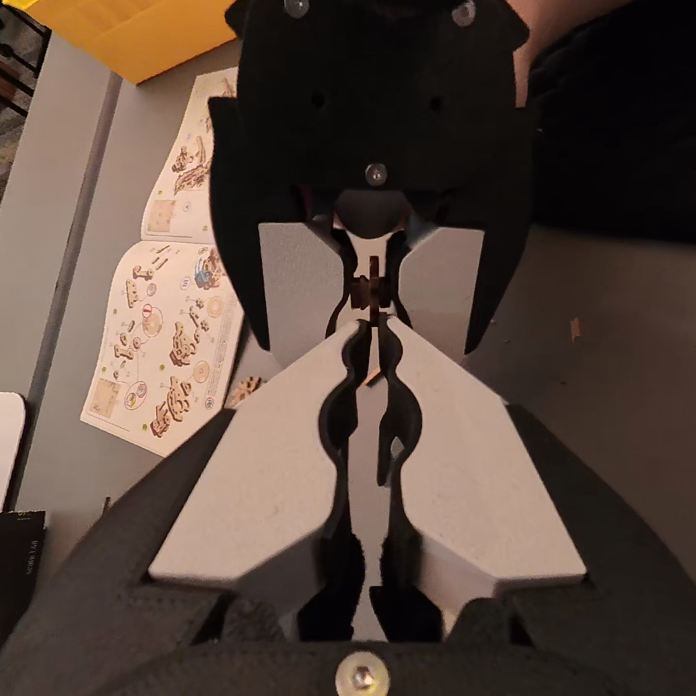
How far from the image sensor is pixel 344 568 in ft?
0.74

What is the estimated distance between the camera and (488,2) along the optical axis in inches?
4.42

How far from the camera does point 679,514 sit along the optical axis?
0.16 metres

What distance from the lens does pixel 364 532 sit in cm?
22.7

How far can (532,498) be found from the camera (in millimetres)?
72

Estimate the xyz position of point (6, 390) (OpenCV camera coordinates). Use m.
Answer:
(-0.306, 0.041, 0.437)

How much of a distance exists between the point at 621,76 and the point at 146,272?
32.1 centimetres

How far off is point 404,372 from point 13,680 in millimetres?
80

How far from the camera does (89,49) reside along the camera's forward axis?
41.8 centimetres

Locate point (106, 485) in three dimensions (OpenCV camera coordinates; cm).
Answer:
(-16.9, 10.0, 33.4)

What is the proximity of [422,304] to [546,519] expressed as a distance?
3.37 inches

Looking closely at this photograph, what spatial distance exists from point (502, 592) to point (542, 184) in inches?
7.79

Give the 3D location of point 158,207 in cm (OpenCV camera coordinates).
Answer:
(-14.9, -11.1, 38.2)

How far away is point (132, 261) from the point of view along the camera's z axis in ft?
1.22

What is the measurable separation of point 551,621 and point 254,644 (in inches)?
1.47

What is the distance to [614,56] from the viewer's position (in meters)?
0.20

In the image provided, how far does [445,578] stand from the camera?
0.07m
